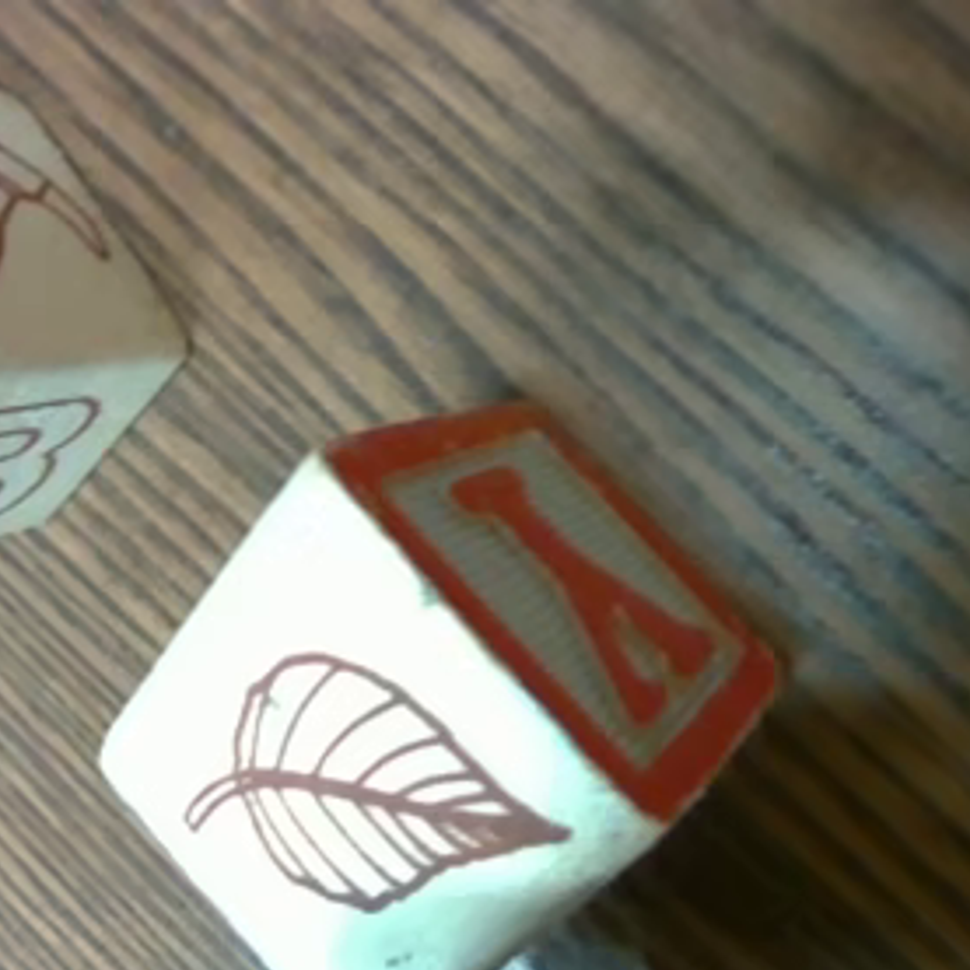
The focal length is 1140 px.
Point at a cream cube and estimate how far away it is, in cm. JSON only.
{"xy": [460, 684], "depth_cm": 6.2}
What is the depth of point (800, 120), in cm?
7.5
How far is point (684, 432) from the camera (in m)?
0.084
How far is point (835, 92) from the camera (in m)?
0.073
